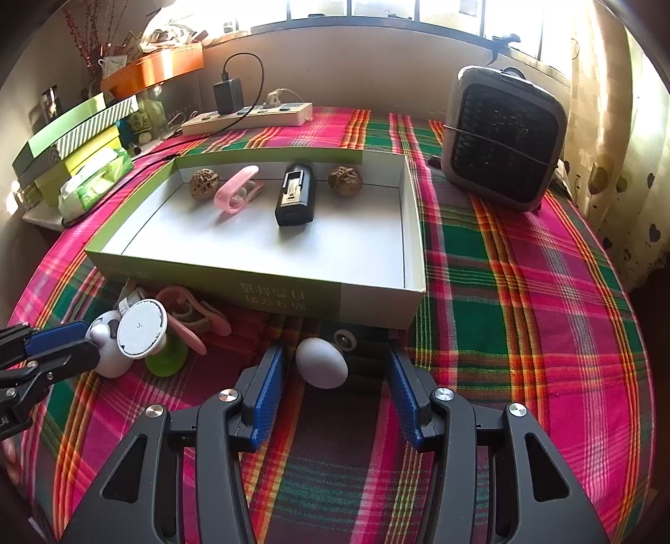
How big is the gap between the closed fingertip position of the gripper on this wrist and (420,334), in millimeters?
47

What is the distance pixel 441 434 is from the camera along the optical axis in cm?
6.2

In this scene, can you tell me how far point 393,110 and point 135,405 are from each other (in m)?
0.619

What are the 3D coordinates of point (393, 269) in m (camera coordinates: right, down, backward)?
(0.038, -0.007, -0.161)

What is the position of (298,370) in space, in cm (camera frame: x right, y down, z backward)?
(-1.5, 4.0, -11.0)

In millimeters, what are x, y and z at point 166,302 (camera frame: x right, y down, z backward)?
(-97, 13, -127)

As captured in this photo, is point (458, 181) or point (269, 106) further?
point (269, 106)

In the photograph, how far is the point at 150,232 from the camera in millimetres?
192

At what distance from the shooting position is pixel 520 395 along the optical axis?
10.6cm

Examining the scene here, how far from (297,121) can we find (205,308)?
1.145ft

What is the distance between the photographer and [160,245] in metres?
0.182

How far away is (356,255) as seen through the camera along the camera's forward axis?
168 mm

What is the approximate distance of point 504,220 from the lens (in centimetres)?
20.0

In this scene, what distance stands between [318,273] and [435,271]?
0.252ft

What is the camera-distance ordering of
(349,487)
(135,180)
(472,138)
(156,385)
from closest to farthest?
(349,487)
(156,385)
(472,138)
(135,180)

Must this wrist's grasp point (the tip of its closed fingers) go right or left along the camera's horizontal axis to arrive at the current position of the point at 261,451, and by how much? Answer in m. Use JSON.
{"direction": "left", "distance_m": 0.034}

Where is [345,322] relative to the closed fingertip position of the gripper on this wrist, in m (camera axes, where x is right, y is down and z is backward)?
(0.005, -0.014, -0.007)

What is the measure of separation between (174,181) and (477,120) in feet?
1.015

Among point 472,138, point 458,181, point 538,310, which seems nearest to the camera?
point 538,310

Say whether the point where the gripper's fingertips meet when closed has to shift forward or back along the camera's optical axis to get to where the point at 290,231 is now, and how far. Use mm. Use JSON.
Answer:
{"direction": "forward", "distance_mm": 56}

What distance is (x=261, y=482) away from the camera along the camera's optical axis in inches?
3.41

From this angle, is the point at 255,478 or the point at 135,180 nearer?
the point at 255,478

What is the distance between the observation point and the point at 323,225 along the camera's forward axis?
0.188 meters

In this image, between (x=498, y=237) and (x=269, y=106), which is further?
(x=269, y=106)

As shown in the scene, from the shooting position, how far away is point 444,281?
156 mm

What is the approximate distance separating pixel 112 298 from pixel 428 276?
23.8 cm

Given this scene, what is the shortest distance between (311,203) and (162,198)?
0.170 m
